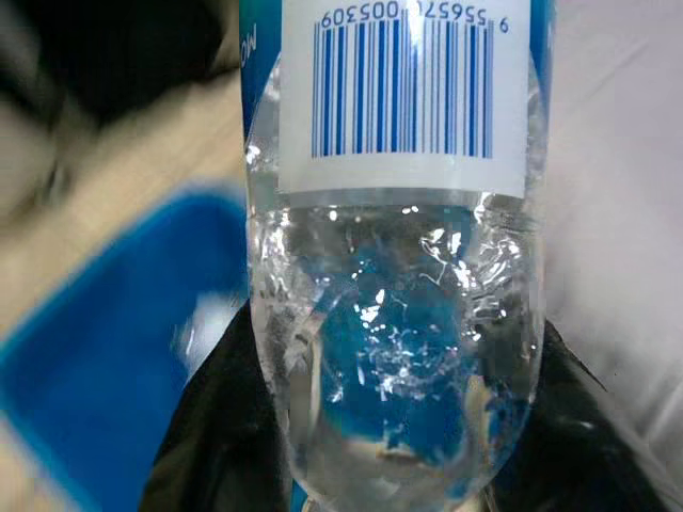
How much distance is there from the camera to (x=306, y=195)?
65 mm

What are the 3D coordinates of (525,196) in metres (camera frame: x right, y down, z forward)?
(0.027, -0.009, 0.066)

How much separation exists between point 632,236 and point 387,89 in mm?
265

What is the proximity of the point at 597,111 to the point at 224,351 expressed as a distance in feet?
1.01

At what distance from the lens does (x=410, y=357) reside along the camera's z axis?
0.06 meters

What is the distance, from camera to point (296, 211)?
6.6cm

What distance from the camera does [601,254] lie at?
0.858 ft

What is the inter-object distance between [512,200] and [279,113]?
3.7 centimetres

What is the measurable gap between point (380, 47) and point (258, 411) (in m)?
0.05

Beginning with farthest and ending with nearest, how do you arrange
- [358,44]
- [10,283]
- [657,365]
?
[10,283] → [657,365] → [358,44]

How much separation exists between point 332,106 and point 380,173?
0.01 metres

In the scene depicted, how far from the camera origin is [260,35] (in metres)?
0.07

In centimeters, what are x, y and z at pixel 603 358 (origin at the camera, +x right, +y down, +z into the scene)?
(15.2, 6.1, 25.4)

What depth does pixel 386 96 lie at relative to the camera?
0.199 ft

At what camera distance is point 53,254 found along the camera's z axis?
81.6 centimetres

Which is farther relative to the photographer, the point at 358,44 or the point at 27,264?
the point at 27,264

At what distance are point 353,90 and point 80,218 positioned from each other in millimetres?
925

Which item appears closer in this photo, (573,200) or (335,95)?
(335,95)

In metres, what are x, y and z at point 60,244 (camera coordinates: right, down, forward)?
(-0.543, -0.019, 0.821)

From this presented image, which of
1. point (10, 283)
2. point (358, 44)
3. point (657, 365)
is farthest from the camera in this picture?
point (10, 283)

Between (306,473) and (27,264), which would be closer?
(306,473)

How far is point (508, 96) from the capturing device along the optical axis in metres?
0.06

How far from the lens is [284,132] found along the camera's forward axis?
0.212 feet
